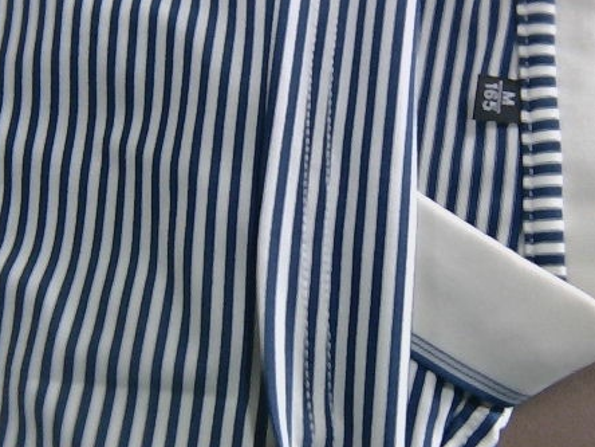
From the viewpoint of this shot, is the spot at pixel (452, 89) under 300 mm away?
yes
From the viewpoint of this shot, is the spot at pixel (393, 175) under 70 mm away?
no
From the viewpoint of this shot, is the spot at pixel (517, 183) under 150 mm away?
no
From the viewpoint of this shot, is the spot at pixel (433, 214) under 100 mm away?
no
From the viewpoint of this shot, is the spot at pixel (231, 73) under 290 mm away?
yes
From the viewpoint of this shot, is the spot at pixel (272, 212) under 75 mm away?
no
